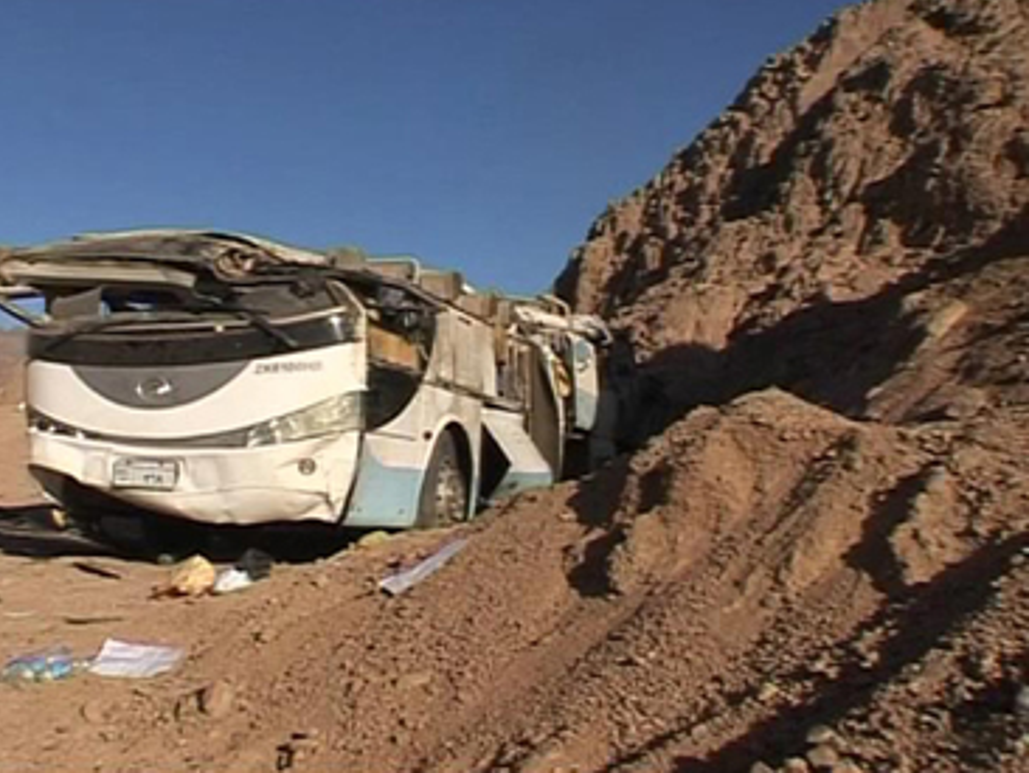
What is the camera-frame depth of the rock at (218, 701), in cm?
516.8
